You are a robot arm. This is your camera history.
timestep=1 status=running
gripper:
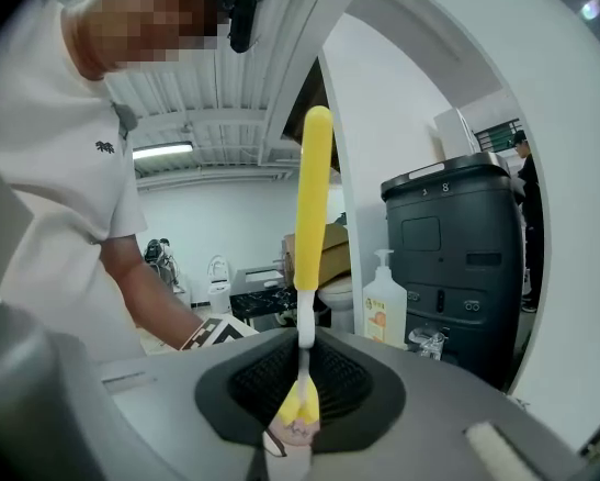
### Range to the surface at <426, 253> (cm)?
52 cm

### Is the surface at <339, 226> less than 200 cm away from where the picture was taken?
Yes

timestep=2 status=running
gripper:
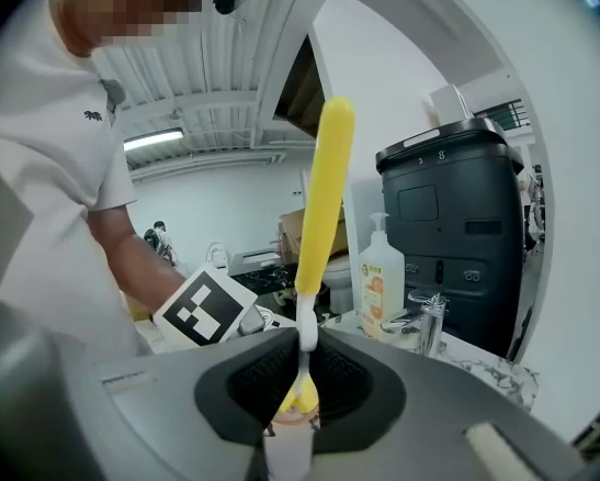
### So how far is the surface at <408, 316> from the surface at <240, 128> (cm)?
329 cm

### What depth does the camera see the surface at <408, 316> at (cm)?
22 cm

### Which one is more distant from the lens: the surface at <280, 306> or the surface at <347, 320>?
The surface at <280, 306>

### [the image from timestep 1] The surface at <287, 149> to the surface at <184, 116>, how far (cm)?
169 cm

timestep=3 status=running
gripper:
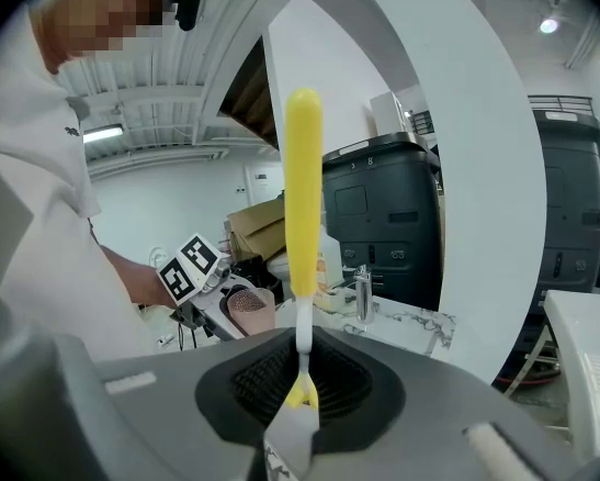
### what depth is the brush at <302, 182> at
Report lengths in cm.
8 cm

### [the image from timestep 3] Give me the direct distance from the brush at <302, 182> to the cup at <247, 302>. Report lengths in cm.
28 cm

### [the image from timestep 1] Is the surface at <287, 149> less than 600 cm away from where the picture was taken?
Yes

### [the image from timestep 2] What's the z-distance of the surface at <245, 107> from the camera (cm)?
204 cm

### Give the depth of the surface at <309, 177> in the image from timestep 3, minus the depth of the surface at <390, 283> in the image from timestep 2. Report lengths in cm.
-24 cm

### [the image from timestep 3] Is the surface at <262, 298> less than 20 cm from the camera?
No

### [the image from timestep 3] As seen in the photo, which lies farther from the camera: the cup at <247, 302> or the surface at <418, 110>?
The surface at <418, 110>

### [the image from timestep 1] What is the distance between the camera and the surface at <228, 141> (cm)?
250 cm

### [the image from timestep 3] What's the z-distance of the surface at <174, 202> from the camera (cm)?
279 cm

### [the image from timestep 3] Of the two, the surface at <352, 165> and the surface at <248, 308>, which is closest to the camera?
The surface at <248, 308>

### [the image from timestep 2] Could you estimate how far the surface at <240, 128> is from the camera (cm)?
249 cm

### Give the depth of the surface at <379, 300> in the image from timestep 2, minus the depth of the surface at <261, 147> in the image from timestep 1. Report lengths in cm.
-210 cm

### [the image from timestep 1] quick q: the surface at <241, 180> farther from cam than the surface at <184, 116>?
Yes

